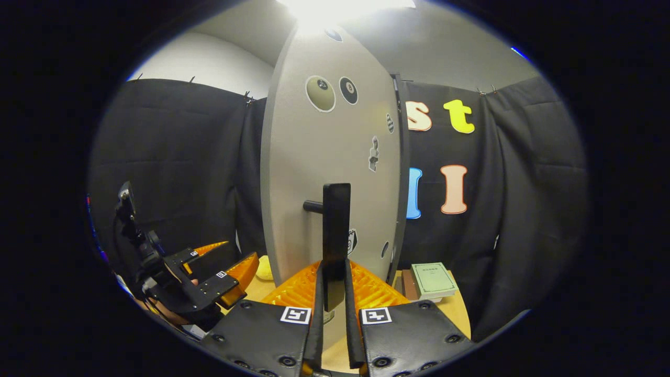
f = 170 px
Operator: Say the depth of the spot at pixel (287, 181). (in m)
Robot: 0.126 meters.
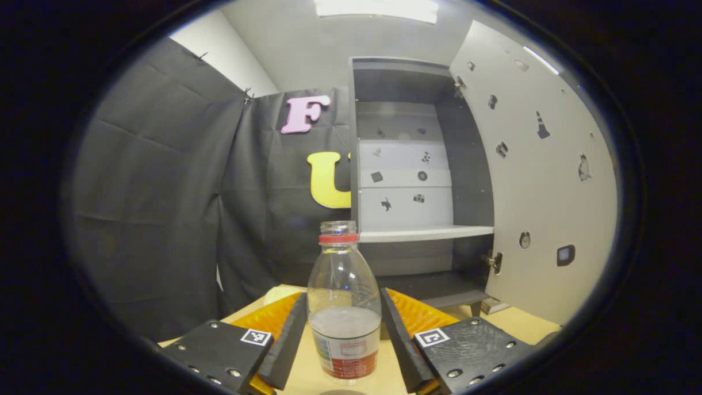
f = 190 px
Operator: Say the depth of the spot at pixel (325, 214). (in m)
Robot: 0.847 meters.
